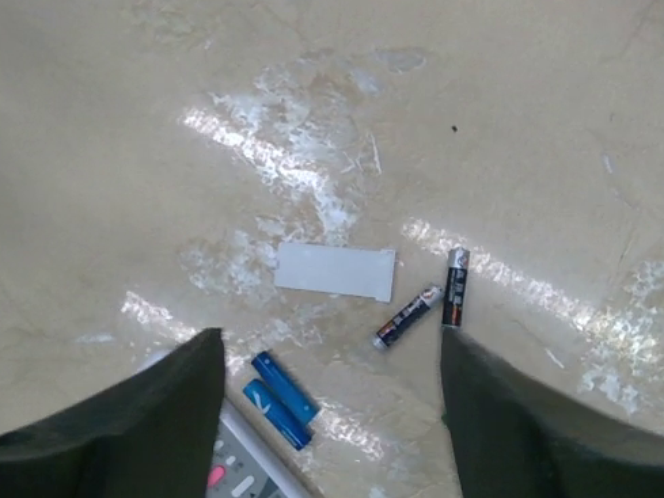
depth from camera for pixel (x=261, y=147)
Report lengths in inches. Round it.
11 inches
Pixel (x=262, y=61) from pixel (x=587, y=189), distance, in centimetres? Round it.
18 centimetres
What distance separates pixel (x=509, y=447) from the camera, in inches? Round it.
3 inches
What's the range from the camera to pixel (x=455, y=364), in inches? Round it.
5 inches
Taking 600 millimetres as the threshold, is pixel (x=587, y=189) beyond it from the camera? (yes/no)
No
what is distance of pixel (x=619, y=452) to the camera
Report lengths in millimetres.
61 millimetres
